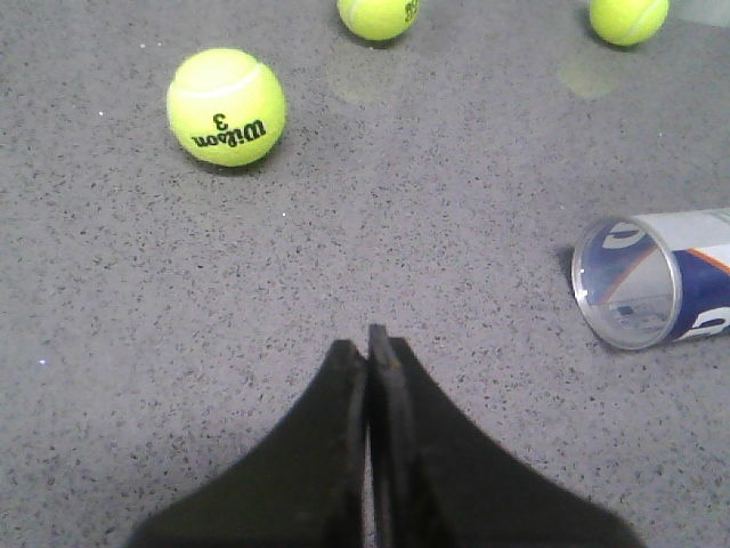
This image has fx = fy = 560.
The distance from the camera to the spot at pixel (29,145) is 33.2 cm.
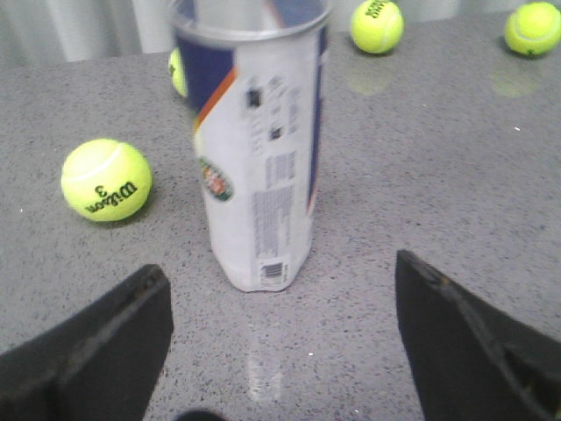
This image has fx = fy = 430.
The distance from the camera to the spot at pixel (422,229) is 37.0 cm.
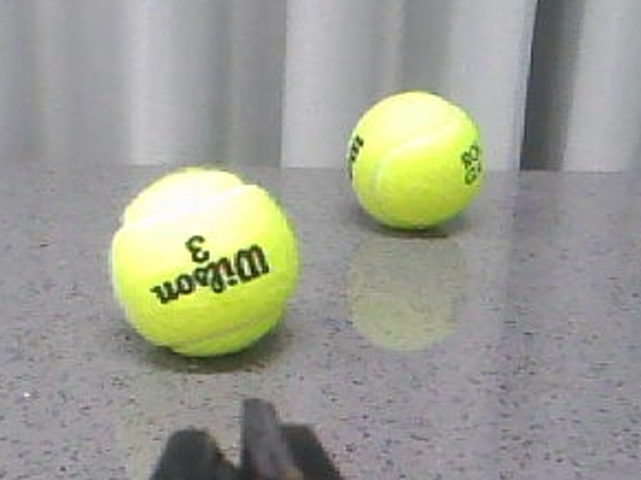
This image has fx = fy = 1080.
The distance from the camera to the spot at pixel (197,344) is 37.5 cm.
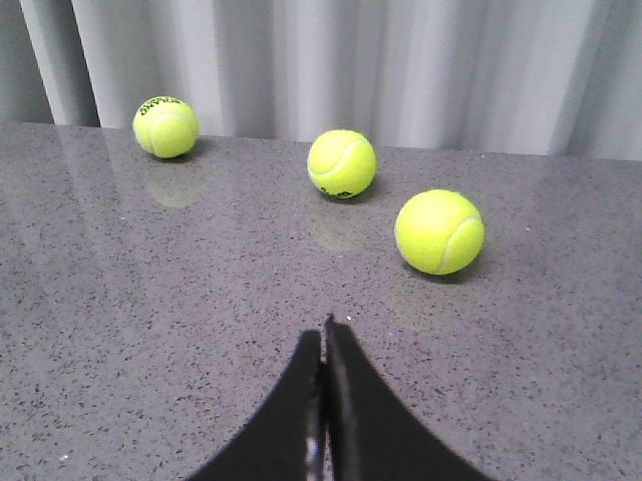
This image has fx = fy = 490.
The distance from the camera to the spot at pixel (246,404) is 29.1 cm.
